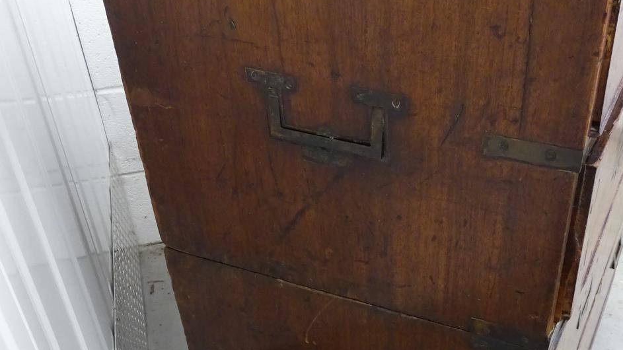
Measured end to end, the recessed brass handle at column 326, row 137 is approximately 12.9 cm.
